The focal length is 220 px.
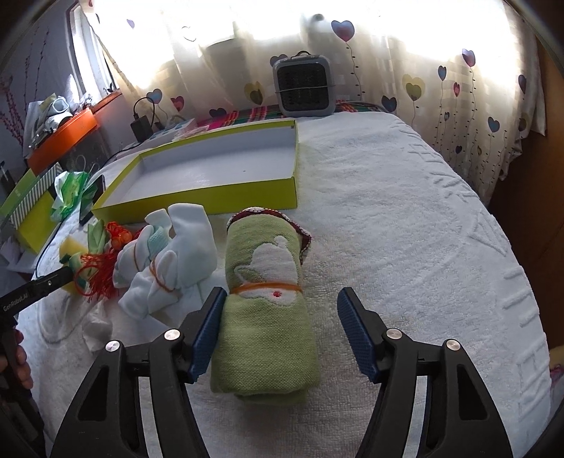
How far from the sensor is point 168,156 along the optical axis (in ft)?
1.004

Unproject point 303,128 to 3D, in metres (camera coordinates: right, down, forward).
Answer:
(0.037, -0.175, 0.319)

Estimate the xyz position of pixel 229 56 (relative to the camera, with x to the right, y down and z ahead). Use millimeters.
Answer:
(-127, -449, 393)

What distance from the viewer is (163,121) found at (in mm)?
491

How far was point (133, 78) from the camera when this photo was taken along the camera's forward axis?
1.218ft

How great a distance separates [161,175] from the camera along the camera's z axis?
29.0 centimetres

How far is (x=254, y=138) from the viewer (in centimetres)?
28.2

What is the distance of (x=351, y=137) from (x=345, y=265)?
20.9 cm

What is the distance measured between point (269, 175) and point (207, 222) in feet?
0.358

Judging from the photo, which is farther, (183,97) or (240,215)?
(183,97)

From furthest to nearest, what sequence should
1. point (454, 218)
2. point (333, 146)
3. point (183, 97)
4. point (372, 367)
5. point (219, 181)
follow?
point (183, 97) → point (333, 146) → point (219, 181) → point (454, 218) → point (372, 367)

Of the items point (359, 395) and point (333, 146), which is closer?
point (359, 395)

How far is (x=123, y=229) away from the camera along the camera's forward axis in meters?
0.175

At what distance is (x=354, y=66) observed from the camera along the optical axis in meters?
0.403

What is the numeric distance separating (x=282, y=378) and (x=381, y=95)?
0.586 meters

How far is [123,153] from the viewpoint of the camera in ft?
1.496

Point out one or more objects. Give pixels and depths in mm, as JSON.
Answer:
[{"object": "rolled green towel", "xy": [264, 303], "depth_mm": 98}]

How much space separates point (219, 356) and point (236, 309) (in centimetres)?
2.5
